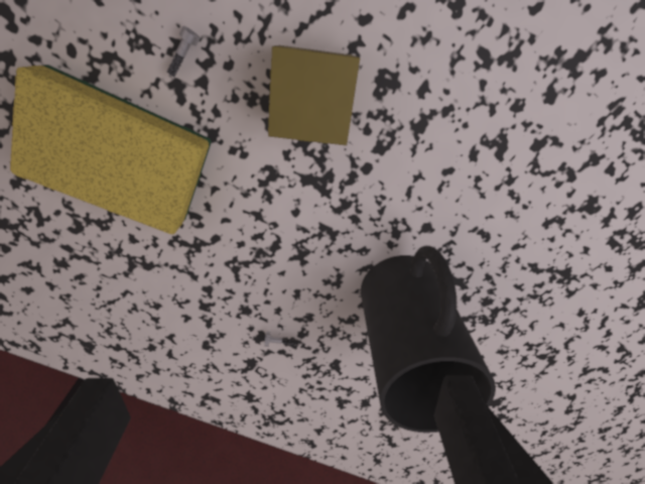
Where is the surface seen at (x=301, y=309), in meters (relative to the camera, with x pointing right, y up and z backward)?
(-0.020, -0.063, -0.336)

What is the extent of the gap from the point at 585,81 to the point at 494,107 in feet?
0.20

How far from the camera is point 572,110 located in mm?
252

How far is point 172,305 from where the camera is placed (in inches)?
13.05

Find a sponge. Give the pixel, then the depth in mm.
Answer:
(104,148), 232 mm

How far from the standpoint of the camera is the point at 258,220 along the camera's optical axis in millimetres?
290

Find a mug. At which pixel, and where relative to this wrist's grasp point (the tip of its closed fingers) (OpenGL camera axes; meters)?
(417, 337), offset (0.071, -0.020, -0.132)

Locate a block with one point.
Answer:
(311,95)

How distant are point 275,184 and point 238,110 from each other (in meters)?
0.06

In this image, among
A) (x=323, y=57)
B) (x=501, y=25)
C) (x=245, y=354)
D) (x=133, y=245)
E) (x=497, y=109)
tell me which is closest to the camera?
(x=323, y=57)

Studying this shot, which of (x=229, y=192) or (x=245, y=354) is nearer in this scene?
(x=229, y=192)

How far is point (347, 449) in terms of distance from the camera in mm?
450

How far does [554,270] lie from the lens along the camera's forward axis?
31.9 cm

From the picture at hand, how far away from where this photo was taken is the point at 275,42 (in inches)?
8.98

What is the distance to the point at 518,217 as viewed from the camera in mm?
292

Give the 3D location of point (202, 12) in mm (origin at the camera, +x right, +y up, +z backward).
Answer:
(-74, 141, -219)

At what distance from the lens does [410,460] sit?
0.46m

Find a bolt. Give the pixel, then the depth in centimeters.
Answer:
(182, 49), 22.2 centimeters

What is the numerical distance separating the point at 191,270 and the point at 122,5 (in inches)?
7.68

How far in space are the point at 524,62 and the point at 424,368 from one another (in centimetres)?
23.3
